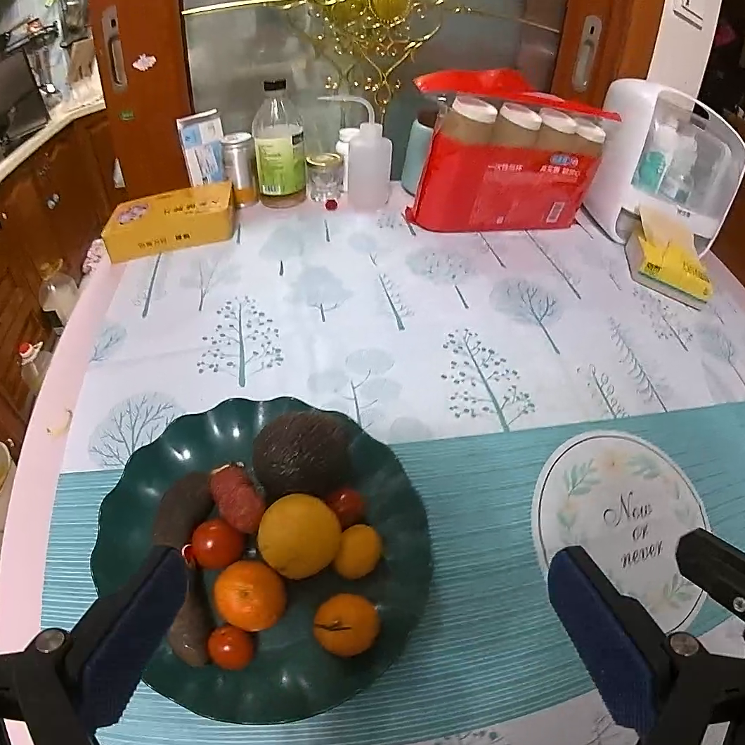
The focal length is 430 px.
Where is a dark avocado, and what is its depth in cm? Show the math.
Location: (301, 452)
Edge pixels: (252, 459), (351, 451)
Apparent span = √((351 − 252)² + (459 − 451)²) = 99 px
Actual span ≈ 6.9 cm
Depth = focal length × actual span ÷ apparent span = 430 × 6.9 ÷ 99 = 30.0 cm
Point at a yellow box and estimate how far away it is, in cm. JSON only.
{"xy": [169, 222], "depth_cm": 47.6}
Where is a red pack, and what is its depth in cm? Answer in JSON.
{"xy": [507, 162], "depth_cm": 44.5}
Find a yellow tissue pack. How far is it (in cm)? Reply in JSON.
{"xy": [672, 264], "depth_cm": 47.6}
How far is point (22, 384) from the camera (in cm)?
111.0
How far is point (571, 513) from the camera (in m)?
0.322
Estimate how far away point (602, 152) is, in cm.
46.2
